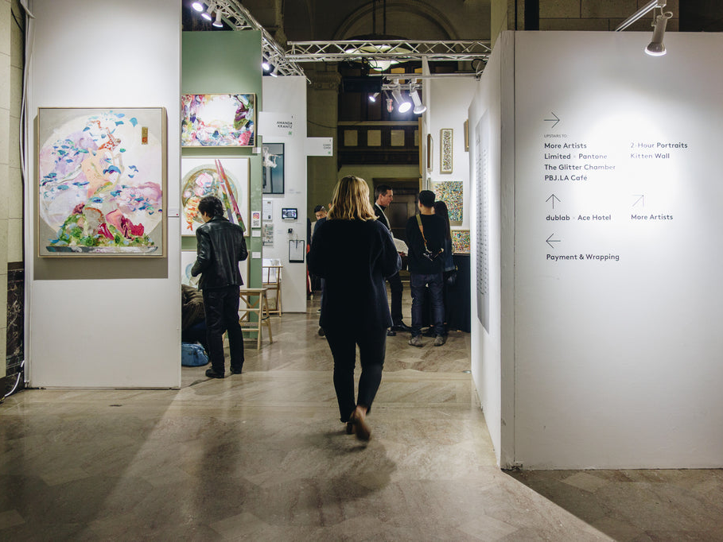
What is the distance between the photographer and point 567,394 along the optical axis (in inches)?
123

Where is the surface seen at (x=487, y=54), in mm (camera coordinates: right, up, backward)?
(2003, 3452, -9598)

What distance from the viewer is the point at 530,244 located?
10.2 feet

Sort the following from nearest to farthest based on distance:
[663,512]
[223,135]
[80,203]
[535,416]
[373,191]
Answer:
[663,512] → [535,416] → [80,203] → [223,135] → [373,191]

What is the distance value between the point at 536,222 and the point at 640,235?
1.80 feet

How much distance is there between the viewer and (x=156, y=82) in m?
4.83

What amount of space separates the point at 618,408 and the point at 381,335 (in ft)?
4.49

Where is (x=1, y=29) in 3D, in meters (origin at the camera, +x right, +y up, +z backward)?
(-2.62, 1.76, -4.41)

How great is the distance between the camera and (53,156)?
4.82 m

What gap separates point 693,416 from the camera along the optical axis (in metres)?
3.12

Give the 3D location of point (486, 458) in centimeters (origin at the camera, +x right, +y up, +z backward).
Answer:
(69, -105, -335)

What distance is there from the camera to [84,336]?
4878 millimetres

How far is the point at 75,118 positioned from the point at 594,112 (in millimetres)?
3901

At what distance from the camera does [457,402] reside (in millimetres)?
4466

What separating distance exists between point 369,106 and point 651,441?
1391 centimetres

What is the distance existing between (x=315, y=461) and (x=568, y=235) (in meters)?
1.82

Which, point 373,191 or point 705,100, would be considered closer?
point 705,100

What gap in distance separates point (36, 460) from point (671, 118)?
3845mm

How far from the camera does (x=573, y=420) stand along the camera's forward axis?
3136 mm

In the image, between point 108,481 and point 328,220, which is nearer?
point 108,481

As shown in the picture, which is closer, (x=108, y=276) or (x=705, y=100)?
(x=705, y=100)

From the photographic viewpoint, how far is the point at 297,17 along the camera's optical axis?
13.6 m

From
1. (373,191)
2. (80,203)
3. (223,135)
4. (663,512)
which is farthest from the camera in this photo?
(373,191)
